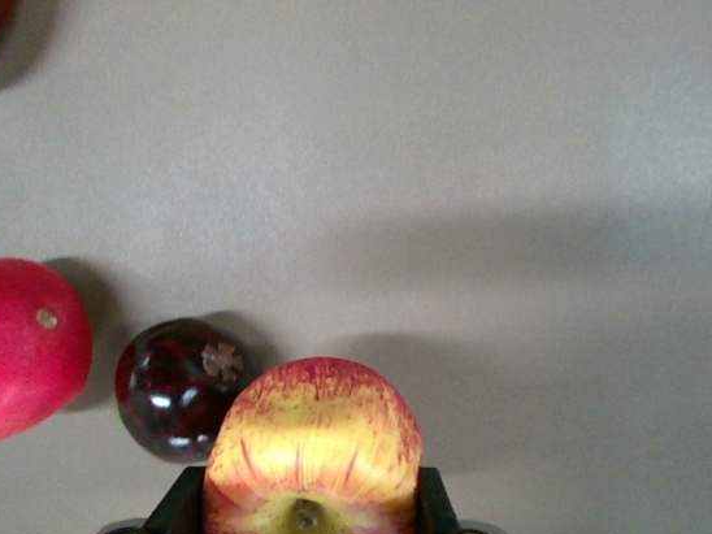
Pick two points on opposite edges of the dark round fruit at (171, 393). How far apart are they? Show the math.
True size: about 5.3 cm
Opposite edges: (142, 446), (210, 326)
Apparent size = sqrt((210 - 142)^2 + (446 - 326)^2) = 138 px
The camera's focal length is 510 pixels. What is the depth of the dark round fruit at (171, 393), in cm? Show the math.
Depth = focal length * true size / apparent size = 510 * 5.3 / 138 = 19.6 cm
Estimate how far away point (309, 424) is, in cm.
13.3
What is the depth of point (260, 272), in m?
0.232
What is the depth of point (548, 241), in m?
0.220
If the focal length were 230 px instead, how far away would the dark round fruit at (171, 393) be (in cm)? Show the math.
Depth = focal length * true size / apparent size = 230 * 5.3 / 138 = 8.8 cm
